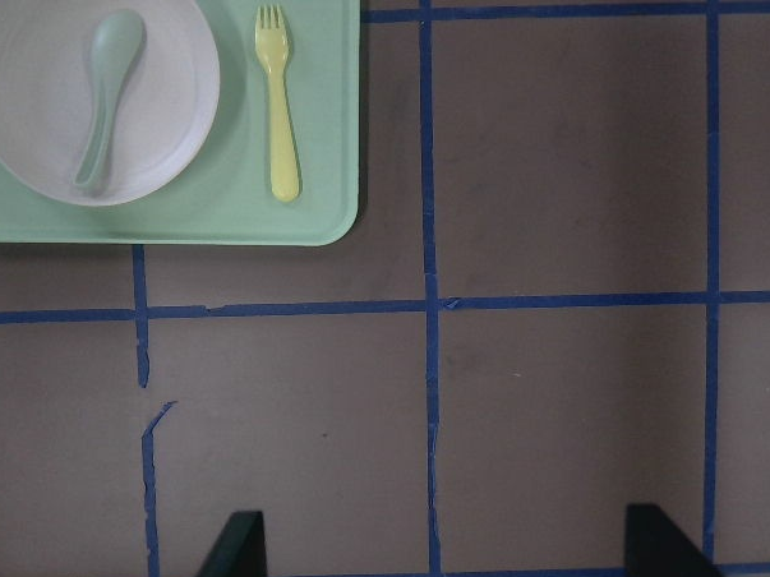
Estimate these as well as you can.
In the pointing direction, the distance still to close between the jaws and the tray located at 220,203 is 34.2 cm.
In this image, the tray located at 220,203 sits on the gripper's left.
From the wrist cam's viewpoint, getting the tool on the tray located at 220,203 means going up.
